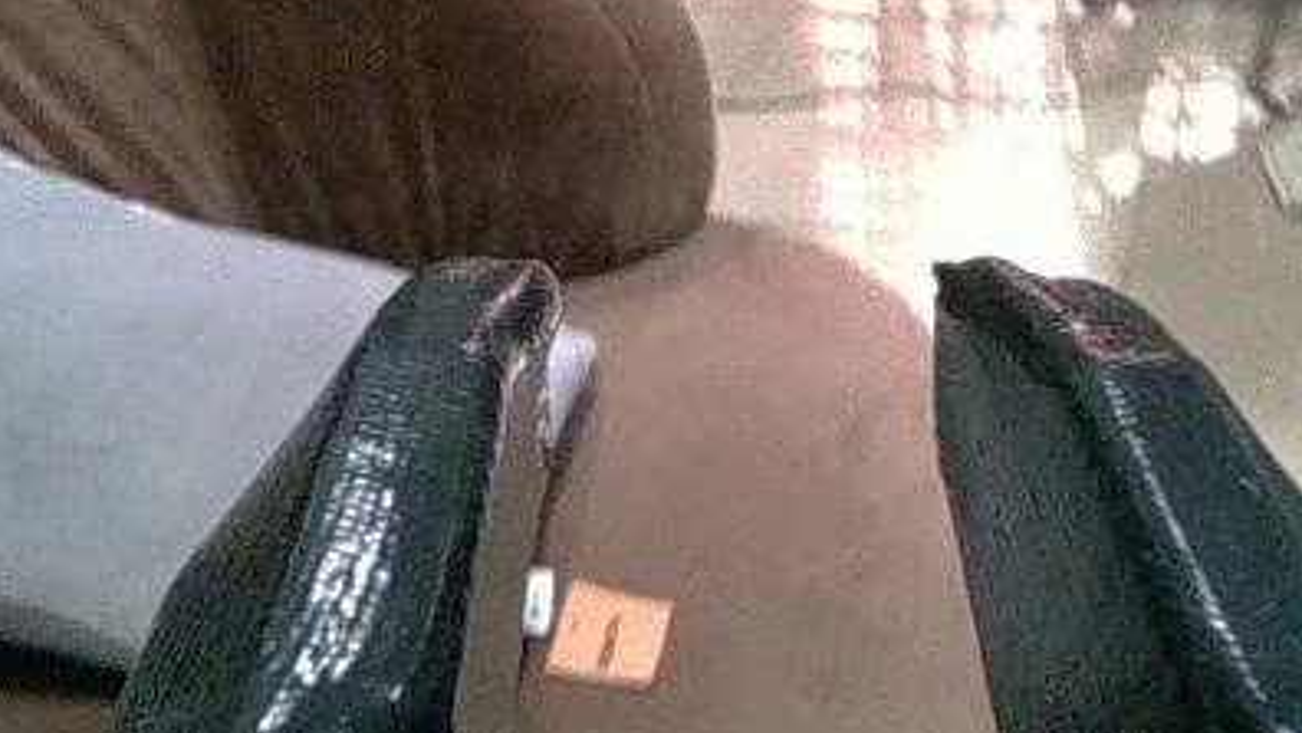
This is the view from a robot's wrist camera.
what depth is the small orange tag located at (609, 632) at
~58.6 cm.

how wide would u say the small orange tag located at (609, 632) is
~4.6 cm.

